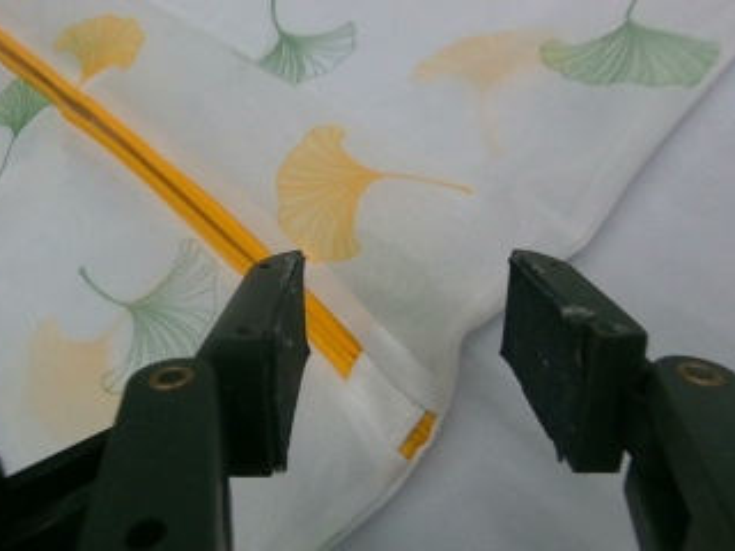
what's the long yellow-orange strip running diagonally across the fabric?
it's a zipper.
At what distance from the camera does the orange zipper seen at [223, 230] appear in centimetres?
17.9 cm
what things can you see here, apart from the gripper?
a leaf-print fabric item with a zipper, white surface
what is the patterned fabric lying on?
it's lying on a plain white surface.
